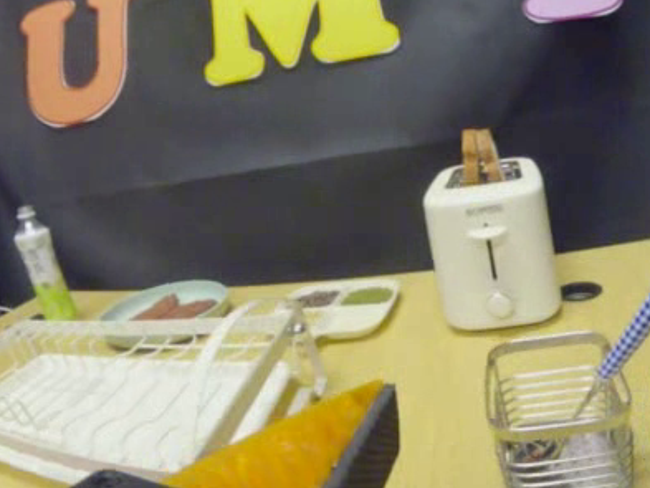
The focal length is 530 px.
At which pixel can you see the white toaster, and how far away, in cm?

(492, 242), 48.9 cm

Find a shallow dish. Give the pixel, then the depth in cm.

(166, 301), 81.0 cm

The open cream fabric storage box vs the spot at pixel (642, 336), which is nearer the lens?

not in view

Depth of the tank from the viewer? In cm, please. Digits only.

not in view

